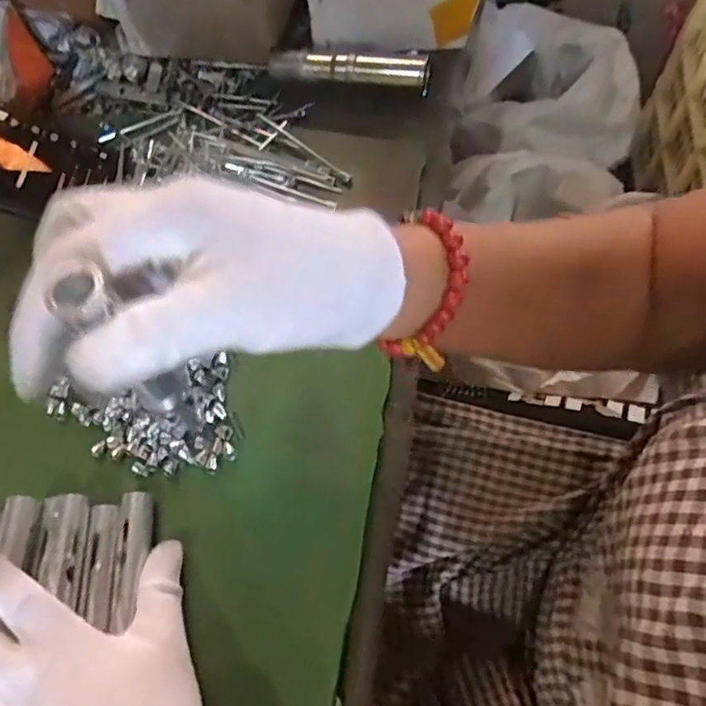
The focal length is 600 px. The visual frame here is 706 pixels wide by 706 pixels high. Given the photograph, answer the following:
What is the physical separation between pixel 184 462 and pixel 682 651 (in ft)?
0.82

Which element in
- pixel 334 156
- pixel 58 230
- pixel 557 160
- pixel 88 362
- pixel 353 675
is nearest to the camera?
pixel 88 362

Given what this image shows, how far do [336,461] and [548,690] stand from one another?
0.20 meters

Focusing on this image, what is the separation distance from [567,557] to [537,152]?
0.56 m

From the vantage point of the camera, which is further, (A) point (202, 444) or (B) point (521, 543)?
(B) point (521, 543)

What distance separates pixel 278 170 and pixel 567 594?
33.9cm

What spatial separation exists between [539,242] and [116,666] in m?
0.28

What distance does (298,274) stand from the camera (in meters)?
0.20

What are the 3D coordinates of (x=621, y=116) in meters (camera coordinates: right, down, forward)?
(0.340, -0.304, 0.788)

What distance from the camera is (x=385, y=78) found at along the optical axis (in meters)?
0.44

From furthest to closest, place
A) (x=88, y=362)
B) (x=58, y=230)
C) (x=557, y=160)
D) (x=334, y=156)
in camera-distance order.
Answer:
(x=557, y=160)
(x=334, y=156)
(x=58, y=230)
(x=88, y=362)

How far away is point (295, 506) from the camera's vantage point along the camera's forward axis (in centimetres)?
33.7

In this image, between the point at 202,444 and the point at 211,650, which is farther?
the point at 202,444

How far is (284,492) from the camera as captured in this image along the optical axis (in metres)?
0.34

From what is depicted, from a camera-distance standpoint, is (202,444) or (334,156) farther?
(334,156)

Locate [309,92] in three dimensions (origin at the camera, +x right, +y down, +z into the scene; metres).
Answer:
(-0.034, -0.201, 0.452)

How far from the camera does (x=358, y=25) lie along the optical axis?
0.44m

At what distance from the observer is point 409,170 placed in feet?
1.38

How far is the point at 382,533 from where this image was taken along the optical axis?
13.75 inches

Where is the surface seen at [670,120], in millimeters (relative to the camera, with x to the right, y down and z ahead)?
(362, -269, 714)

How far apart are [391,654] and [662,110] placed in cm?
68.2

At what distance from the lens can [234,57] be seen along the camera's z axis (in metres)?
0.46

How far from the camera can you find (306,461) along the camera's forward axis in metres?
0.35
